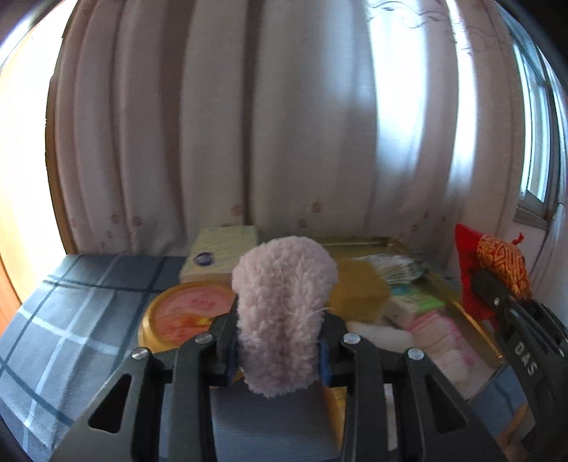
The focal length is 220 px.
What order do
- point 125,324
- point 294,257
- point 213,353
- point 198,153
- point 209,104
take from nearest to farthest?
1. point 213,353
2. point 294,257
3. point 125,324
4. point 209,104
5. point 198,153

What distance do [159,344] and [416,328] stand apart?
23.7cm

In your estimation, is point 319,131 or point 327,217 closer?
point 319,131

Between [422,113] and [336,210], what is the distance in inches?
9.80

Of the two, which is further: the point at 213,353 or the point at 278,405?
the point at 278,405

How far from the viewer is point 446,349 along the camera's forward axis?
0.470ft

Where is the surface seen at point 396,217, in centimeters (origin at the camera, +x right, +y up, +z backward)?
(23.0, 4.9, -37.8)

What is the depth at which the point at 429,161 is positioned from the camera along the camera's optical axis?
31.2cm

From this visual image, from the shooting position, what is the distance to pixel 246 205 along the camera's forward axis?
34.0cm

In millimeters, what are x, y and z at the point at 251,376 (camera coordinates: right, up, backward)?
(-12, -60, -84)

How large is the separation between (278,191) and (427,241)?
0.359 m

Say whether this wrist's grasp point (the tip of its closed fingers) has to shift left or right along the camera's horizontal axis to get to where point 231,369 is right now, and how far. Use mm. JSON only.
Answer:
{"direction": "left", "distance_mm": 18}

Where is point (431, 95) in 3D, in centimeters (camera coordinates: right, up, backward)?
(27.1, 26.0, -24.6)

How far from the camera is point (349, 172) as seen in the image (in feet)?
1.033

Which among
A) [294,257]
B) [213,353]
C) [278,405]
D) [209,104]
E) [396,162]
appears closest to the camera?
[213,353]

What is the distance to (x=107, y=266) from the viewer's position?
292mm

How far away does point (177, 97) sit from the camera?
9.10 inches

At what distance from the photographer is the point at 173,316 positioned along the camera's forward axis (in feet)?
0.552

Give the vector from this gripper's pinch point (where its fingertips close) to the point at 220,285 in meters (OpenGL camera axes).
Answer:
(-0.059, -0.009, -0.084)

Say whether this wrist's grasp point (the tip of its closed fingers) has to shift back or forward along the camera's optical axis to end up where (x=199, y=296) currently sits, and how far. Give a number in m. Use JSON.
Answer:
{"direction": "forward", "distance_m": 0.065}

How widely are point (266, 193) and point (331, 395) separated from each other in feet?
0.913

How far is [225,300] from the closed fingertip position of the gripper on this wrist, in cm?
8.3

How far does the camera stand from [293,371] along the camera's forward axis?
8.3 centimetres

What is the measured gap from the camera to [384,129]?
0.292 metres

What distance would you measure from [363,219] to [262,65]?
0.984ft

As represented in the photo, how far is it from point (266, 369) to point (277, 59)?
1.093 feet

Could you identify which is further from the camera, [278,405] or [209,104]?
[209,104]
